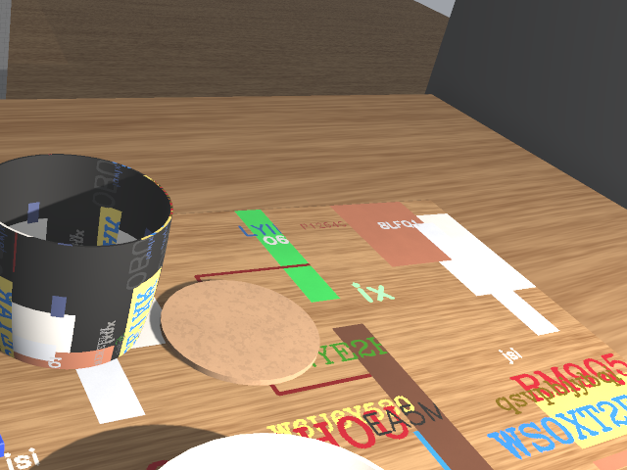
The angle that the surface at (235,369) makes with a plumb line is 90 degrees.
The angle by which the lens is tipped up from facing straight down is 62 degrees.
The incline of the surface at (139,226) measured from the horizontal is 87 degrees.
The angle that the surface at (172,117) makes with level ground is 0 degrees.
